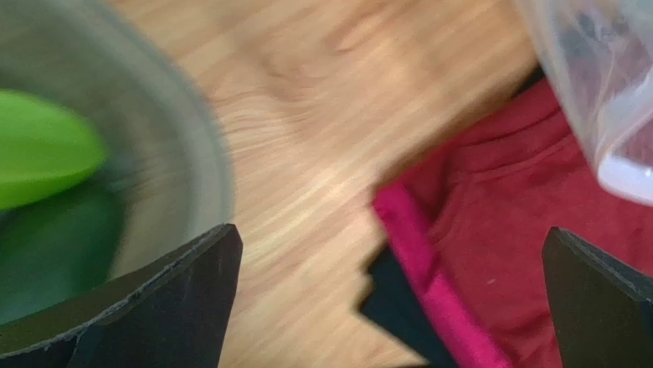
[request] Range to point (474, 170) (inches)?
[reply] 13.9
[request] If you measured from the camera, would point (67, 135) or point (296, 43) be closer?
[reply] point (67, 135)
[request] What's the camera depth reading for the tray at (188, 137) (inches)?
[reply] 9.9
[request] Camera-to-point (527, 243) range (inches)?
[reply] 14.2
[request] Point (536, 204) and point (172, 4): which one is nearer to the camera?
[reply] point (172, 4)
[request] Can you measure the tray at (188, 137) to point (254, 134) (inches)?
[reply] 3.5
